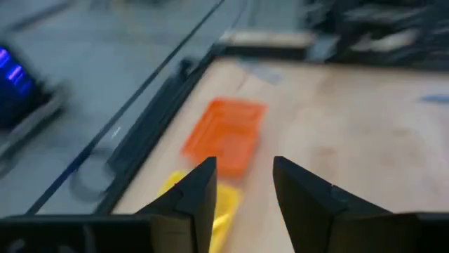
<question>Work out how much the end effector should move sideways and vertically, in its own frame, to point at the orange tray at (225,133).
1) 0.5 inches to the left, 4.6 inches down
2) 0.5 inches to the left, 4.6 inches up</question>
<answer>1</answer>
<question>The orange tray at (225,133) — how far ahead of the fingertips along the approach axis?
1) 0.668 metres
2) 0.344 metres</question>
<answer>2</answer>
